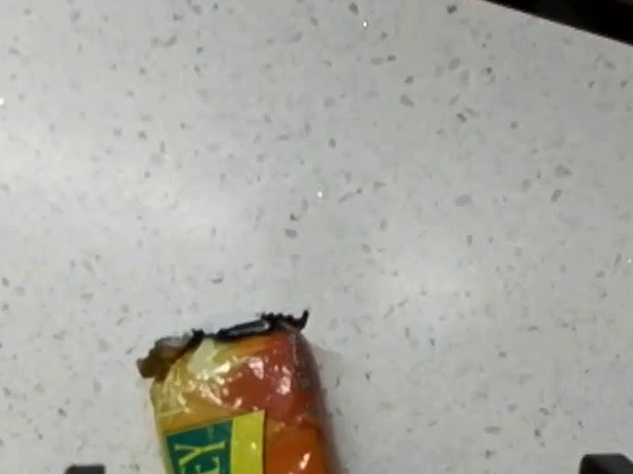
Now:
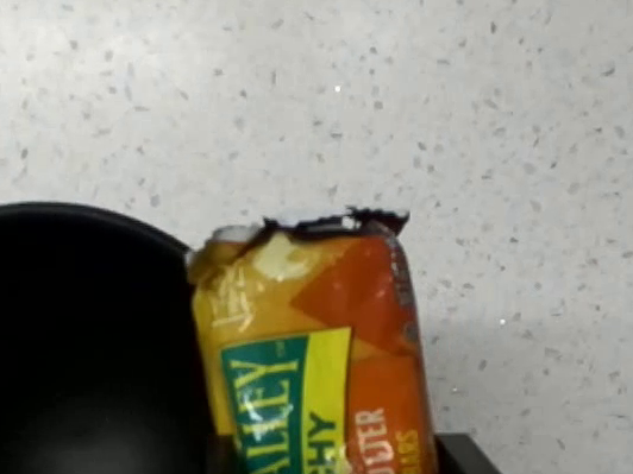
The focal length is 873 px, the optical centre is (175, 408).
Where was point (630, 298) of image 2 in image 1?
out of view
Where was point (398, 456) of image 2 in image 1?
moved
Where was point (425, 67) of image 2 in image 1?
[36, 205]
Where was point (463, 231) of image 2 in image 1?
[14, 381]
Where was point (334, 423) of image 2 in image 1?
moved
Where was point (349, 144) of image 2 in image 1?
out of view
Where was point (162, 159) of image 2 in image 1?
out of view
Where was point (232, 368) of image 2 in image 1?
moved
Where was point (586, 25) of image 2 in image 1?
[208, 225]
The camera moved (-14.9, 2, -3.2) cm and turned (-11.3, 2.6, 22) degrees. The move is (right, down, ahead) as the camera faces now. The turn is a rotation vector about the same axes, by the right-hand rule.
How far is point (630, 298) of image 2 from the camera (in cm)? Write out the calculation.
Match in image 1: out of view, so can't triangulate
Depth: about 26.6 cm
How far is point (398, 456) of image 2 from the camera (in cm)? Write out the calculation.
Match in image 1: it moved, so can't triangulate
Depth: about 15.8 cm
